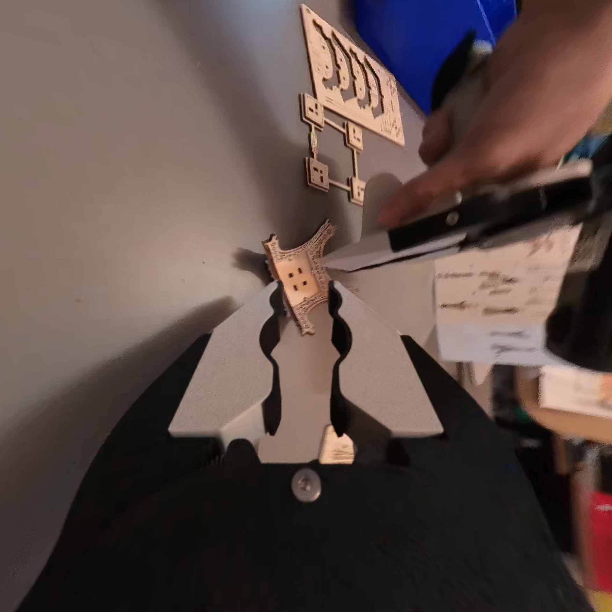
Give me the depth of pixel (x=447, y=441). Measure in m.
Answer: 0.061
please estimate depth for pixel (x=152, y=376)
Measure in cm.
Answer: 14.1
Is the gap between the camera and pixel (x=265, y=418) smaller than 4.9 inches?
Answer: yes
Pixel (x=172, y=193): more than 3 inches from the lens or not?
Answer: yes
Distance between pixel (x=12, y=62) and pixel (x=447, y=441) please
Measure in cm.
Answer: 22.4
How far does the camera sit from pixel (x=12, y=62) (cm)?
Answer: 11.5
